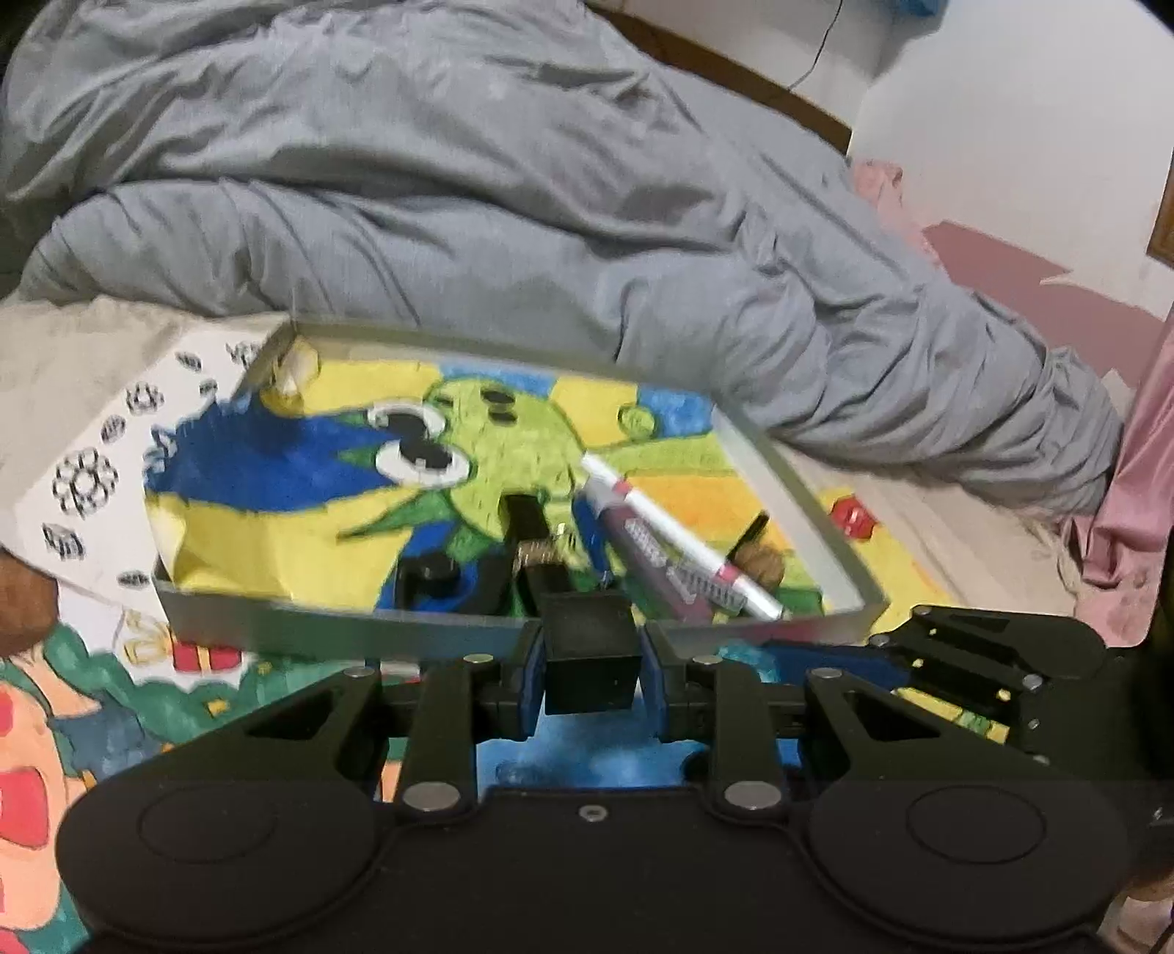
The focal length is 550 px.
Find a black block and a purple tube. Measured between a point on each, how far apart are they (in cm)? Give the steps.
Black block: at (591, 661), depth ≈ 12.9 cm
Purple tube: at (654, 558), depth ≈ 26.9 cm
Gap across the image ≈ 3.2 cm
Depth gap = 26.9 - 12.9 = 14.0 cm
Total distance = sqrt(gap across the image^2 + depth gap^2) = sqrt(3.2^2 + 14.0^2) = 14.4 cm
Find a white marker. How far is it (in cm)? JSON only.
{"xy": [683, 536], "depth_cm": 29.5}
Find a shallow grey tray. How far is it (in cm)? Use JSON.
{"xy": [795, 489], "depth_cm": 36.0}
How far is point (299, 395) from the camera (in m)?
0.31
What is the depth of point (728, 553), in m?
0.31
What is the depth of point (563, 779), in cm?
18.1
